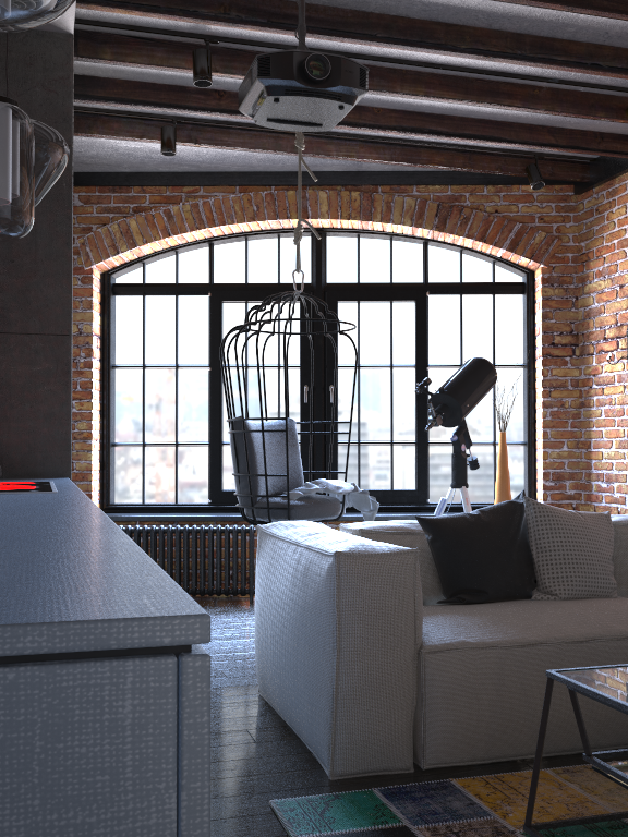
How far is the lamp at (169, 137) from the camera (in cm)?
520.3
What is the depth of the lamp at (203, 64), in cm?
418.9
